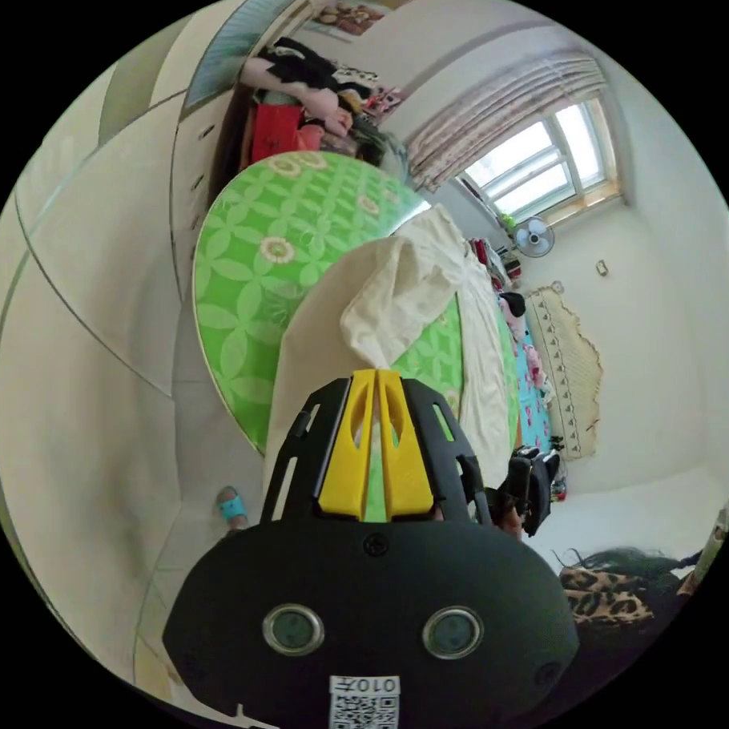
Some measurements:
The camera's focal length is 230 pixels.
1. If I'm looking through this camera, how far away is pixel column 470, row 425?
52.1 centimeters or so.
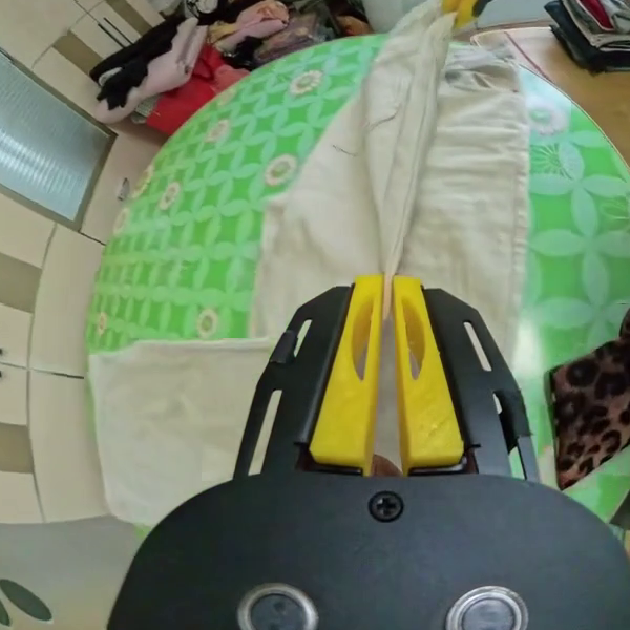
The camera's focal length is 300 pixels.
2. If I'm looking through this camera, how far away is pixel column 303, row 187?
43.2 centimeters or so.
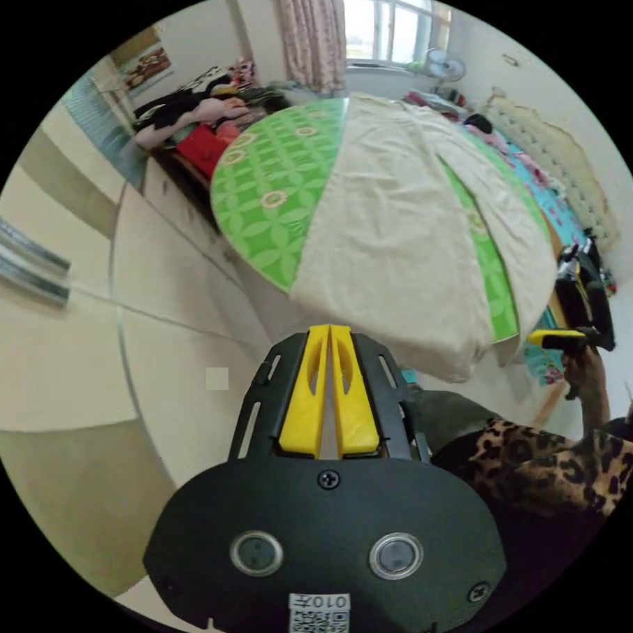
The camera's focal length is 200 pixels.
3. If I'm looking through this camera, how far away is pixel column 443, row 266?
34.0 centimeters or so.
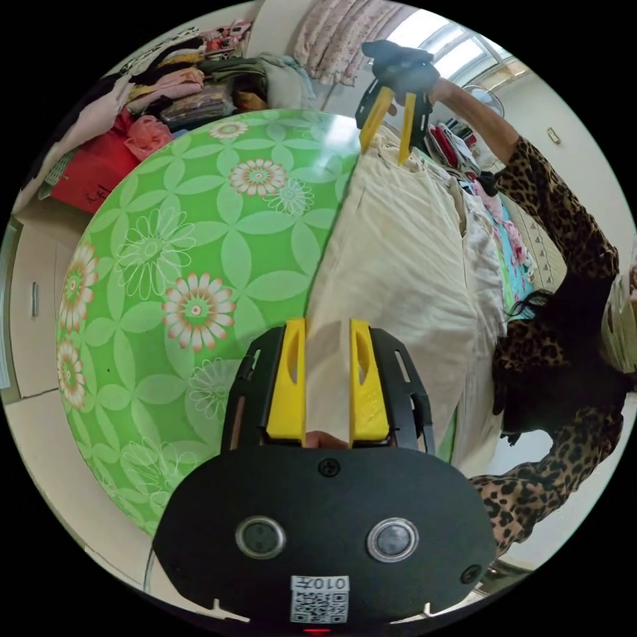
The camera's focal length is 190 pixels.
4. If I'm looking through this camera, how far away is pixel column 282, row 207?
22.2 centimeters or so.
